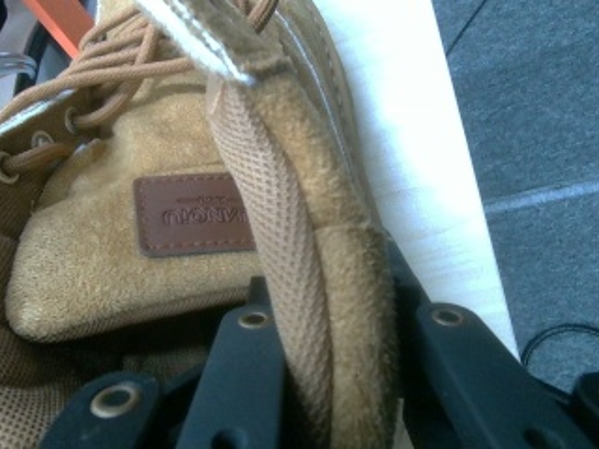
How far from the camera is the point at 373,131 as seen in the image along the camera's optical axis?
8.34 inches

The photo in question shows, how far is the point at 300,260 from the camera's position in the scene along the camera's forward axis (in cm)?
7.0

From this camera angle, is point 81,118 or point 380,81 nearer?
point 81,118

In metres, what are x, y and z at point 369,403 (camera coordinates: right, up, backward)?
(0.011, -0.029, -0.066)

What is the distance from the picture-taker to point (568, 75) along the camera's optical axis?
702 mm

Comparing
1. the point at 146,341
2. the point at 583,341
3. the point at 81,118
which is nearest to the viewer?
the point at 146,341

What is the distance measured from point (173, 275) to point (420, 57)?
0.169 metres

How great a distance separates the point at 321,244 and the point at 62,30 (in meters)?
0.224

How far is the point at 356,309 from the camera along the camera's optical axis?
6.8cm

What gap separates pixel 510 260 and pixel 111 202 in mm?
748

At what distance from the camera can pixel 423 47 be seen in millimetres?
202

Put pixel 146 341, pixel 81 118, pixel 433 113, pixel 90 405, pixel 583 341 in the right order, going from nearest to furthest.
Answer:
pixel 90 405 → pixel 146 341 → pixel 81 118 → pixel 433 113 → pixel 583 341

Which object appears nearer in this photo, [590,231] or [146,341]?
[146,341]

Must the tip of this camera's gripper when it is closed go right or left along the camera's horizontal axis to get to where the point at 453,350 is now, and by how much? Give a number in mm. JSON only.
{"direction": "right", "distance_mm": 18}

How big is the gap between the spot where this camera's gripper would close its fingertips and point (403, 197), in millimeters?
105

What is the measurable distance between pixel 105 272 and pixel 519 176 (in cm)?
76.1

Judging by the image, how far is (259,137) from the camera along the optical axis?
0.235ft

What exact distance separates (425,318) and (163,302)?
0.192ft

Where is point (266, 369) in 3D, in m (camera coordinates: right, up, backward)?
(-0.005, -0.022, -0.062)

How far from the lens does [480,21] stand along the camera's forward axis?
76.2 centimetres

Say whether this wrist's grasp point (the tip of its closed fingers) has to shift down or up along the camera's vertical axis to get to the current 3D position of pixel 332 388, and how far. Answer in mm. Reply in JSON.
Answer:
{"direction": "down", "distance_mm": 20}

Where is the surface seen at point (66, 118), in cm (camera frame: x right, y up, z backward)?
(-7.5, 3.4, -12.8)

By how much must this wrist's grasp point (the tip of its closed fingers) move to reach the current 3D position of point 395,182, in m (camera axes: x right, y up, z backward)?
(0.042, 0.028, -0.094)

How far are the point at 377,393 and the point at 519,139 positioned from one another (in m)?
0.782

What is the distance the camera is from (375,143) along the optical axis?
0.693 ft

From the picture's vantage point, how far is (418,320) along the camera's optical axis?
0.074m

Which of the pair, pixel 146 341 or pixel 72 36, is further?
pixel 72 36
